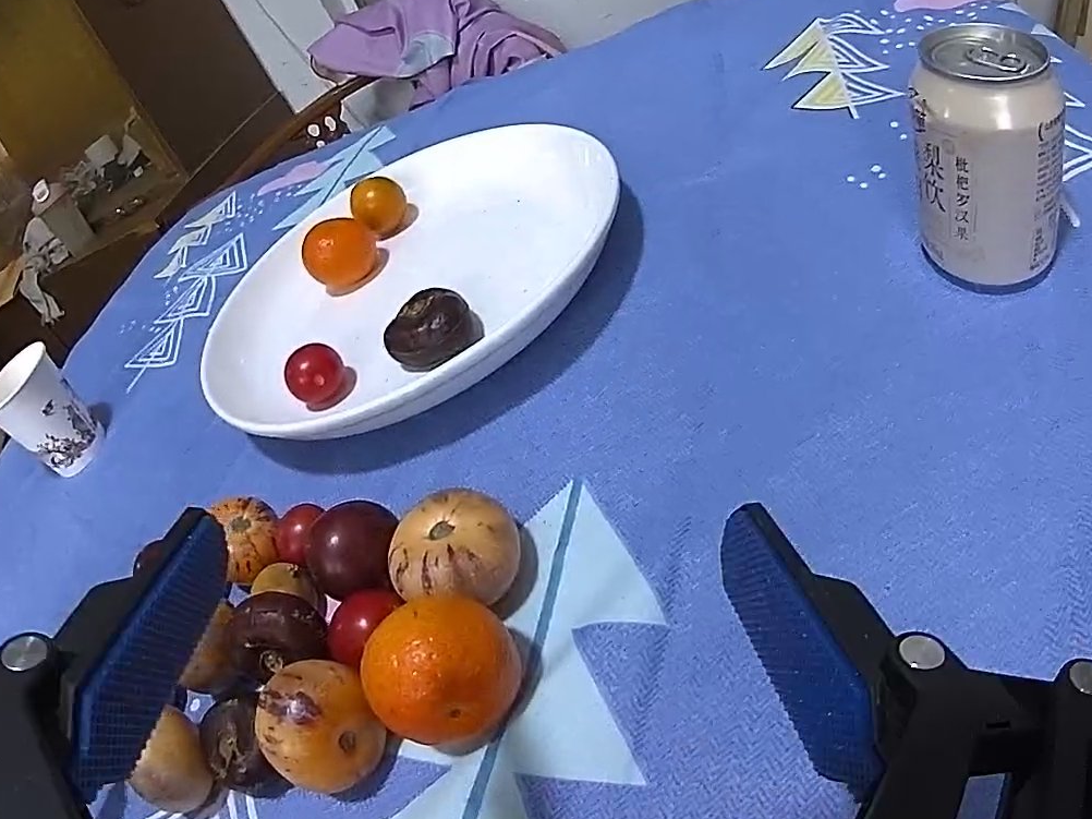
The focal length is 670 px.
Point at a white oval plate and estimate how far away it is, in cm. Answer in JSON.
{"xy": [518, 204], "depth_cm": 40.0}
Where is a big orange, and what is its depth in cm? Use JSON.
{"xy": [439, 666], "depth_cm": 16.6}
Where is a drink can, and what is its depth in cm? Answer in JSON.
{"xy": [984, 91], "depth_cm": 16.7}
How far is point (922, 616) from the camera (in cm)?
14.7
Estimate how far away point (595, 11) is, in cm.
126.0
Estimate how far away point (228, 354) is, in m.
0.382
